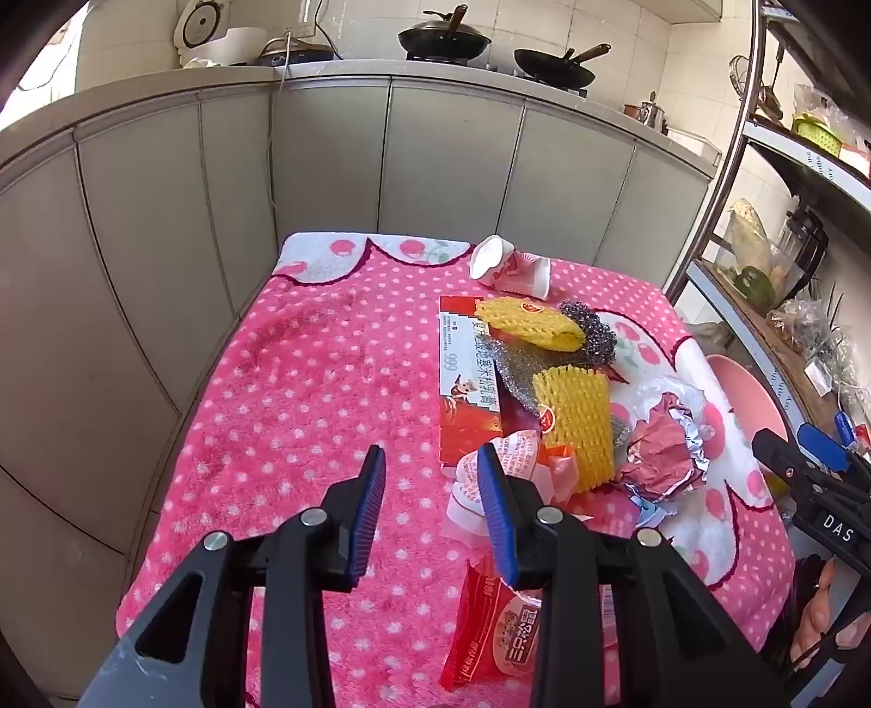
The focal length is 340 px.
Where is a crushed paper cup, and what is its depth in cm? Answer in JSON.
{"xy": [509, 267], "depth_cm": 33.8}
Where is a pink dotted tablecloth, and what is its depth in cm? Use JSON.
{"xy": [305, 392], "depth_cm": 22.7}
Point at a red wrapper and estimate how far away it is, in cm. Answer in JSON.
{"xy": [490, 626], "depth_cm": 10.6}
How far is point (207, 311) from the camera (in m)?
0.715
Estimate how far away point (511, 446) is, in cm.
16.0
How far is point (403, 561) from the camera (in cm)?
15.9
